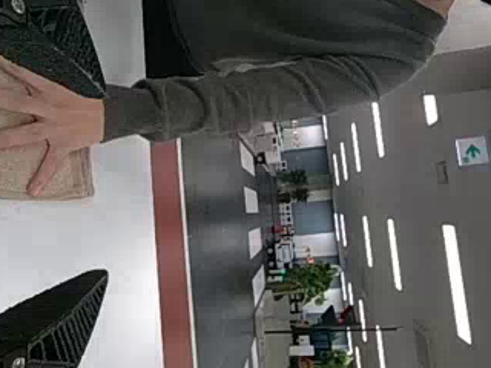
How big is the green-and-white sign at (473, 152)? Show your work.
Physical size ≈ 23.1 cm
Edge pixels: (473, 137), (474, 165)
Size in pixels = √((474 − 473)² + (165 − 137)²) = 28 px
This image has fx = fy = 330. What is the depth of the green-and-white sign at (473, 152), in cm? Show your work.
Depth = focal length × physical size ÷ size in pixels = 330 × 23.1 ÷ 28 = 272.3 cm
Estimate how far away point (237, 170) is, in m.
6.355
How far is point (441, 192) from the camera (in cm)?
385.3
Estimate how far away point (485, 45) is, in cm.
192.4
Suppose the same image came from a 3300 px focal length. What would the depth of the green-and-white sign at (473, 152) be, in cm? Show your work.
Depth = focal length × physical size ÷ size in pixels = 3300 × 23.1 ÷ 28 = 2722.5 cm
